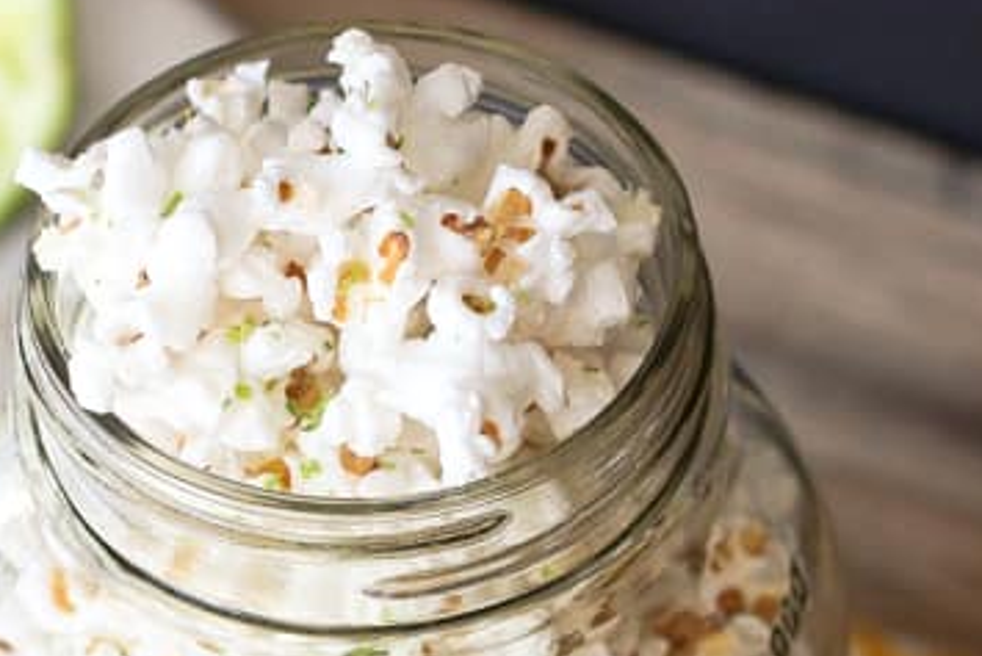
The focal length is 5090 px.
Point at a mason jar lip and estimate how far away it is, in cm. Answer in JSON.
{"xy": [419, 502], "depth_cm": 48.1}
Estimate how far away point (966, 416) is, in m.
0.686
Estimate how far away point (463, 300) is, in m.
0.480
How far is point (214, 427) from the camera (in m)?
0.489
